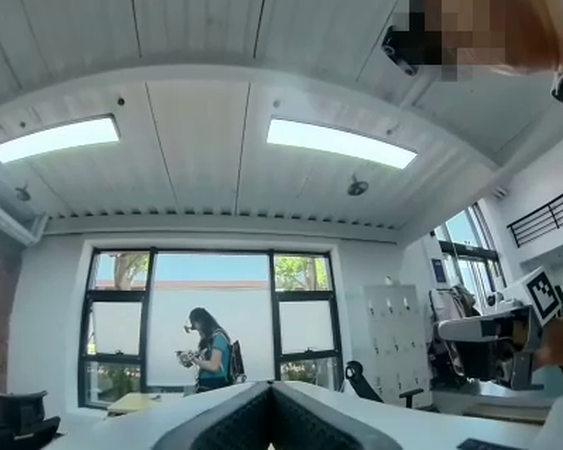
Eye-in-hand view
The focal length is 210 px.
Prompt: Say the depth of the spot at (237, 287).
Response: 112.2 in.

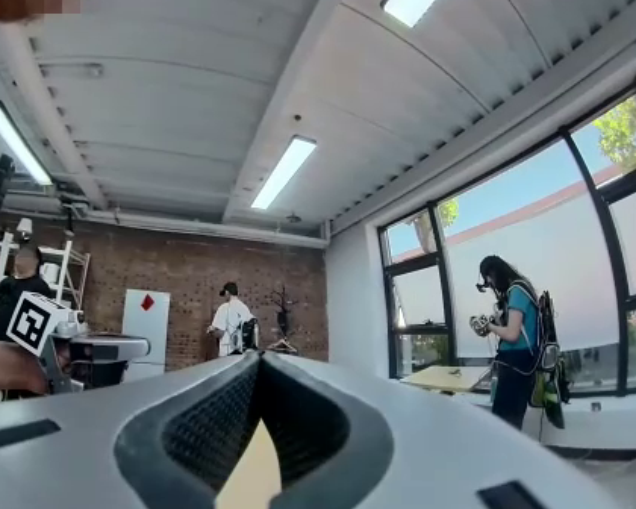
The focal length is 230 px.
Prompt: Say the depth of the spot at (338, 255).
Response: 158.9 in.

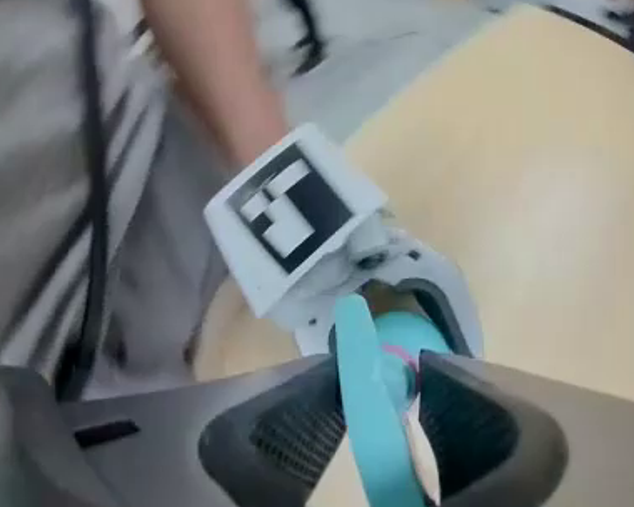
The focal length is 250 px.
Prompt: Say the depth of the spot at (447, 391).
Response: 3.5 in.

